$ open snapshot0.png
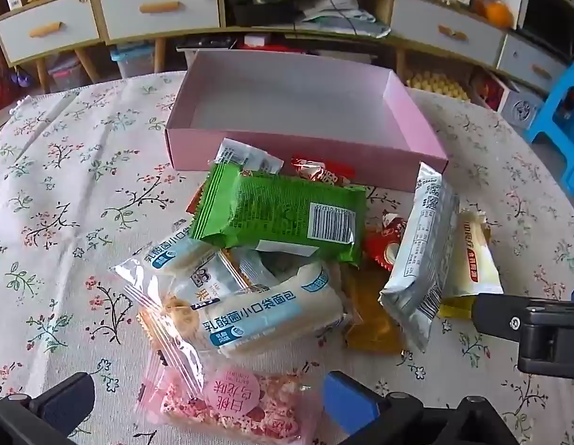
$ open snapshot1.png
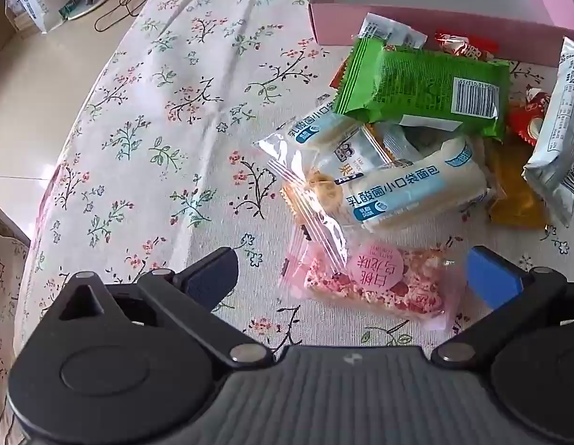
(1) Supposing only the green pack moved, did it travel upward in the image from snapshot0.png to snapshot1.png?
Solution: Yes
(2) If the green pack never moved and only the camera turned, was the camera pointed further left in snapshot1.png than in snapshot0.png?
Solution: Yes
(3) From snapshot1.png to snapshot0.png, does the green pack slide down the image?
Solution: Yes
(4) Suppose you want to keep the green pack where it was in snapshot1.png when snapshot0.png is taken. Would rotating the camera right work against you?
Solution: Yes
